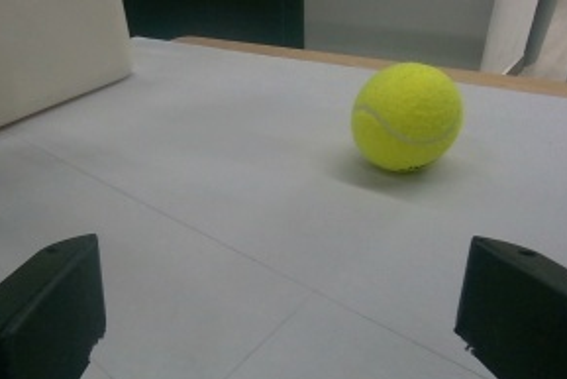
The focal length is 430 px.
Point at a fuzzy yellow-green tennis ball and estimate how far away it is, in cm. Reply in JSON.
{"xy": [407, 112], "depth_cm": 24.3}
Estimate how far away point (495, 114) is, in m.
0.337
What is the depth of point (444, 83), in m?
0.245
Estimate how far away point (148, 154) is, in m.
0.344
